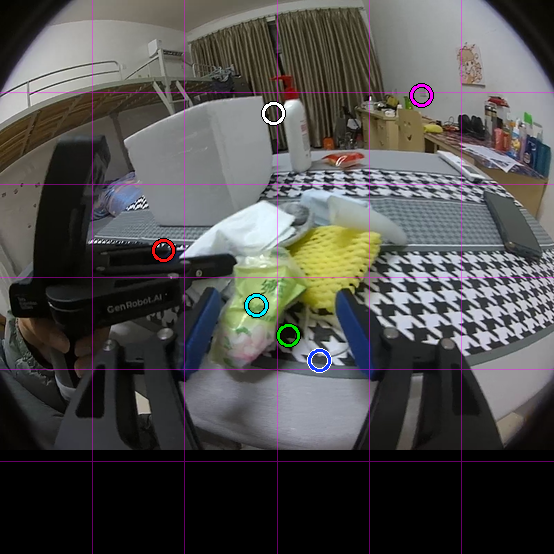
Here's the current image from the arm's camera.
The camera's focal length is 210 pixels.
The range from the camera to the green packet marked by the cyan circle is 0.113 m.
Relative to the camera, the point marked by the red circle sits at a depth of 0.162 m.
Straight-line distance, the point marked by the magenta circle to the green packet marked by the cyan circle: 2.476 m.
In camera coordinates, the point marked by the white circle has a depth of 3.336 m.
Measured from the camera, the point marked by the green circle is 0.140 m away.
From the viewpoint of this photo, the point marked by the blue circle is 0.120 m away.
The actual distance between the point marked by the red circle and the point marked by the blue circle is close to 0.148 m.
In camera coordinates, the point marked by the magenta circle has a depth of 1.435 m.
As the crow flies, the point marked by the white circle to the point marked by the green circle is 3.907 m.
